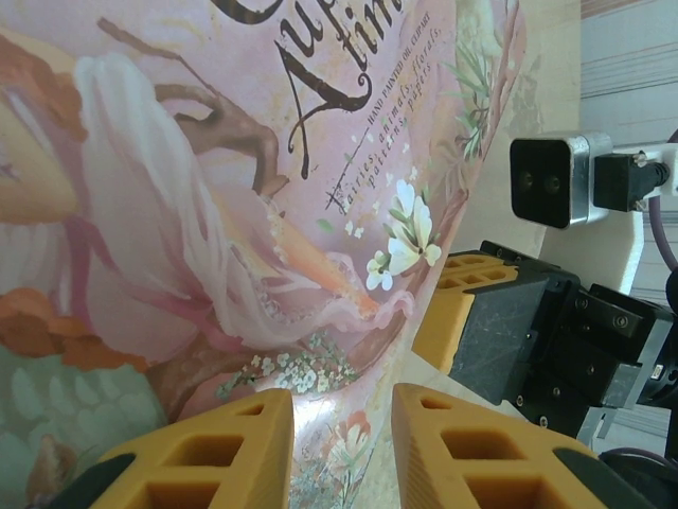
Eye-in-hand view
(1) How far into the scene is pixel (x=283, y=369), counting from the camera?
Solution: Maybe 9.8 cm.
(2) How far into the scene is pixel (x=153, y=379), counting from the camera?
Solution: Maybe 7.6 cm.
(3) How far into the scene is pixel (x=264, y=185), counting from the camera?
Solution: Maybe 8.9 cm.
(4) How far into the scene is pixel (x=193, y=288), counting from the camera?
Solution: Maybe 8.0 cm.
